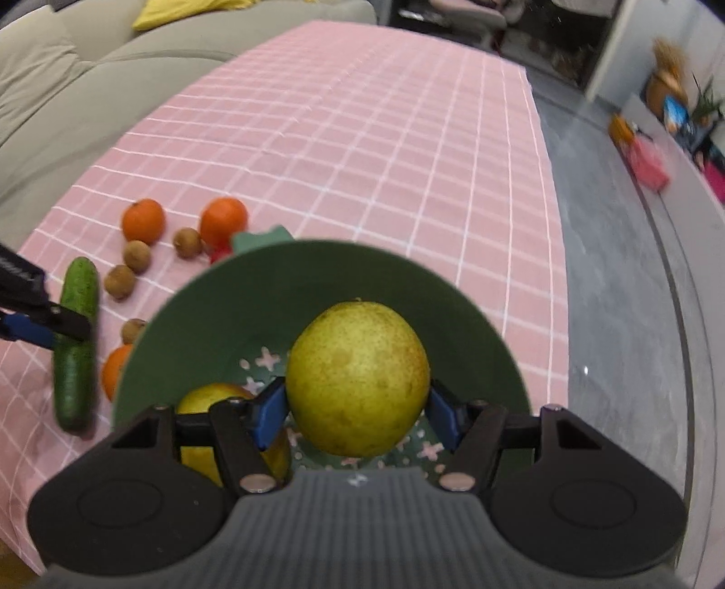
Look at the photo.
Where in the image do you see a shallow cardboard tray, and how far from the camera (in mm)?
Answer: I can't see the shallow cardboard tray here.
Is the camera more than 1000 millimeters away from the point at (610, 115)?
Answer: yes
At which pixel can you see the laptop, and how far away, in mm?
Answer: I don't see a laptop.
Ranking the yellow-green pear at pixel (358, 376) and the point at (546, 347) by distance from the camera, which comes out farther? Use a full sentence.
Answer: Seen from the camera, of the yellow-green pear at pixel (358, 376) and the point at (546, 347) the further one is the point at (546, 347).
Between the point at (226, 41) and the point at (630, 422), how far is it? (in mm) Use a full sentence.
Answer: The distance separating the point at (630, 422) and the point at (226, 41) is roughly 1427 millimeters.
